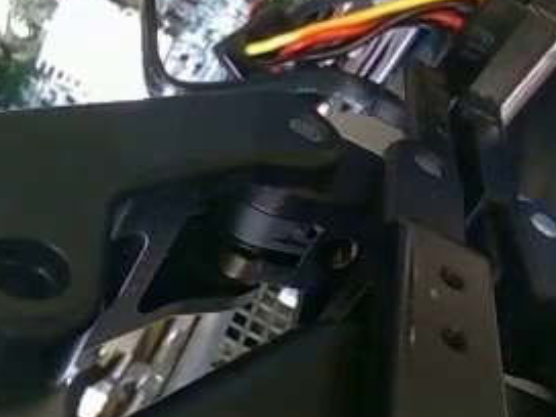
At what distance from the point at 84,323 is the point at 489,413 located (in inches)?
1.49

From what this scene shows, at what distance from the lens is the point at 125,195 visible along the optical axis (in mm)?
90

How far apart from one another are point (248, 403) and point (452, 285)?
0.094 ft

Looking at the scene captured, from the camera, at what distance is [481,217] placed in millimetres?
123

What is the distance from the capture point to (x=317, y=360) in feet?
0.280

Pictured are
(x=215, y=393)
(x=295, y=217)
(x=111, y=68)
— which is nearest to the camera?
(x=215, y=393)

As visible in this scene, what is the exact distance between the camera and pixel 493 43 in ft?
0.485

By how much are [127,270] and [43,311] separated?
0.088 ft

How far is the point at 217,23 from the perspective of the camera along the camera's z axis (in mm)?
326

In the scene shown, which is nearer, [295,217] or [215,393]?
[215,393]

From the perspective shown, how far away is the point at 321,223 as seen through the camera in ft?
0.370

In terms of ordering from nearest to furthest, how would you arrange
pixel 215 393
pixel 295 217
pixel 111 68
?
1. pixel 215 393
2. pixel 295 217
3. pixel 111 68

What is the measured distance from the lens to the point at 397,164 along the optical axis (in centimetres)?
11.4

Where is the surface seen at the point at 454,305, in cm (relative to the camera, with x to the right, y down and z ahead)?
(1.9, 1.1, 8.8)

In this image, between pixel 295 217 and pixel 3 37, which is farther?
pixel 3 37

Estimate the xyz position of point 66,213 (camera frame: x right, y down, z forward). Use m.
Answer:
(-0.020, 0.000, 0.084)

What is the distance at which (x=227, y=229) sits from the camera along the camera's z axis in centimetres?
11.3

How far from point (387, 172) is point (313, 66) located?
0.160ft

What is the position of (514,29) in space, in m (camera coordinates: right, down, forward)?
(0.044, -0.034, 0.146)

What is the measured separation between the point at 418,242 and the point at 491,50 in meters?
0.068

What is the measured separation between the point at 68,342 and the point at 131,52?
279 millimetres

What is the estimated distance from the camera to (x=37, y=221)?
8.2 cm
